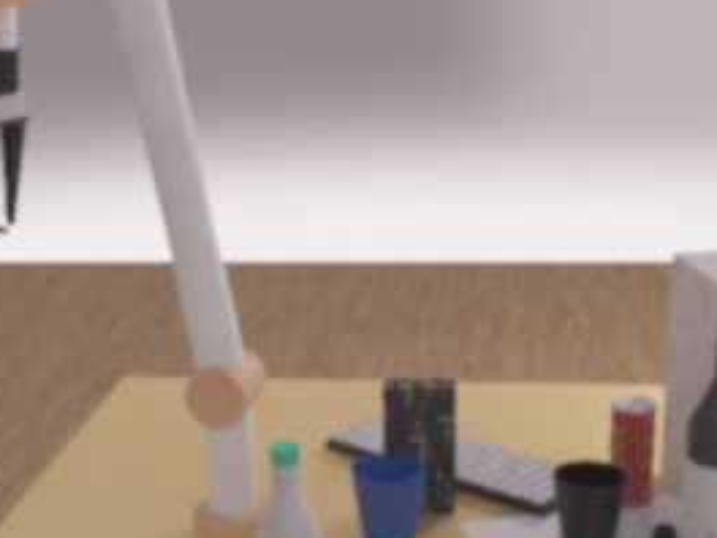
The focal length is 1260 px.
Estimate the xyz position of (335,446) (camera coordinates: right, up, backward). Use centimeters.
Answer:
(-3.2, -24.8, -174.6)

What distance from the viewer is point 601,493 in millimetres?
1400

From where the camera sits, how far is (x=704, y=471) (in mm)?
1316

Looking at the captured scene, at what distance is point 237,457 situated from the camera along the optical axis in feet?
4.810

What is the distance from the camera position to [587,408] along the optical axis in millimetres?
1896

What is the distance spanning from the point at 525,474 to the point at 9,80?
80.1cm

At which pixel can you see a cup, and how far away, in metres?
(587,509), 1.409 metres

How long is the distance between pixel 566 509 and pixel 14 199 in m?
0.740

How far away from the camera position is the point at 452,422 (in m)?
1.525

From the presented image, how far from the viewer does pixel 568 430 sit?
1815 mm

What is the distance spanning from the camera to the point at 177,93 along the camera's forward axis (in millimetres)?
1380

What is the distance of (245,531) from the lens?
147.0 centimetres

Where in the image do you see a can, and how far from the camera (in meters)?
[634,446], 1.536 meters

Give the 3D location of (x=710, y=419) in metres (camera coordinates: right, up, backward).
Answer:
(0.360, -0.156, -1.308)
